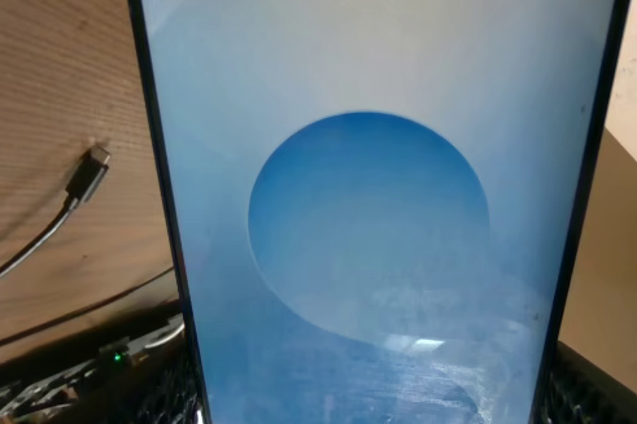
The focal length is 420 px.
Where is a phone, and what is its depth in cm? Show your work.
Position in the image: (376, 108)
Endpoints: (166, 212), (583, 212)
Span in the image = 583 - 166 = 417 px
Actual span ≈ 7.4 cm
Depth = focal length × actual span / span in the image = 420 × 7.4 / 417 = 7.5 cm
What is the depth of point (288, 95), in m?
0.068
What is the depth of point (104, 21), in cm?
15.4
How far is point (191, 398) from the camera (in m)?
0.088
